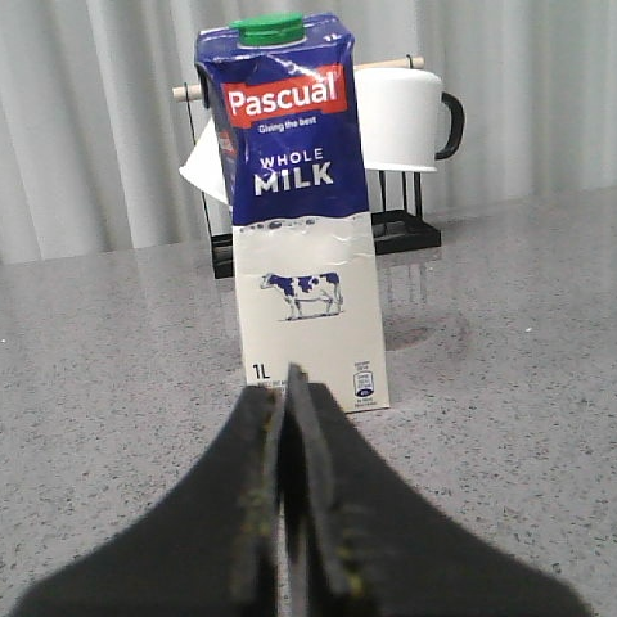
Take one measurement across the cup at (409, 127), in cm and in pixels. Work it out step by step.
Physical size ≈ 8.6 cm
Endpoints: (409, 70), (409, 171)
Size in pixels = 171 - 70 = 101 px
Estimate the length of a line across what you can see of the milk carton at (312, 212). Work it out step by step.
Physical size ≈ 6.4 cm
Endpoints: (233, 221), (367, 207)
Size in pixels = √((367 - 233)² + (221 - 207)²) = 135 px
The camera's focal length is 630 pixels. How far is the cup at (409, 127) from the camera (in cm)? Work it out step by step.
Distance = focal length × physical size / size in pixels = 630 × 8.6 / 101 = 53.6 cm
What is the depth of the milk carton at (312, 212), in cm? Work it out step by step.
Distance = focal length × physical size / size in pixels = 630 × 6.4 / 135 = 29.9 cm
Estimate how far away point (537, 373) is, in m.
0.362
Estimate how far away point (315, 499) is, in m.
0.075
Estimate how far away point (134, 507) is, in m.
0.287
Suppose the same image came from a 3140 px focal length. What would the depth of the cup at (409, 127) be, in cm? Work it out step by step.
Distance = focal length × physical size / size in pixels = 3140 × 8.6 / 101 = 267.4 cm
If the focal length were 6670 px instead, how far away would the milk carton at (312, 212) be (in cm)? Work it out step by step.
Distance = focal length × physical size / size in pixels = 6670 × 6.4 / 135 = 316.2 cm
